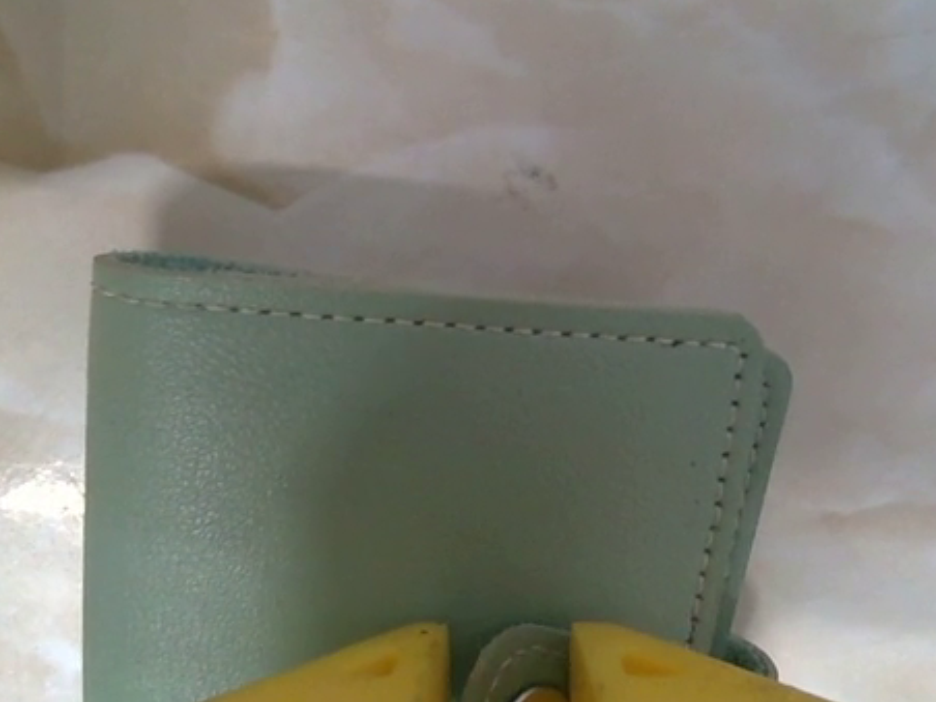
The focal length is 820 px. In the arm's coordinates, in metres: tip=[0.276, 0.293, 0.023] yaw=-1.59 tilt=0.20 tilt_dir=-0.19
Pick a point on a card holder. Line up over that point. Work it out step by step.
Card holder: pixel (402, 471)
Going straight down, the gripper lands at: (511, 662)
Offset right in the picture ≈ -0.011 m
Offset up in the picture ≈ 0.024 m
Picture right, in the arm's axes = (cos(yaw), sin(yaw)) = (cos(-1.59), sin(-1.59)) = (-0.019, -1.000)
Picture up, in the arm's axes = (-sin(yaw), cos(yaw)) = (1.000, -0.019)
Move = offset right × picture right + offset up × picture up = -0.011 × (-0.019, -1.000) + 0.024 × (1.000, -0.019) = (0.024, 0.011) m
Target = tip + move = (0.276, 0.293) + (0.024, 0.011) = (0.300, 0.304) m
Length of the move = √(0.024² + 0.011²) = 0.026 m
Lined up before the move (within 0.02 m)? 0.026 ≥ 0.02, so no
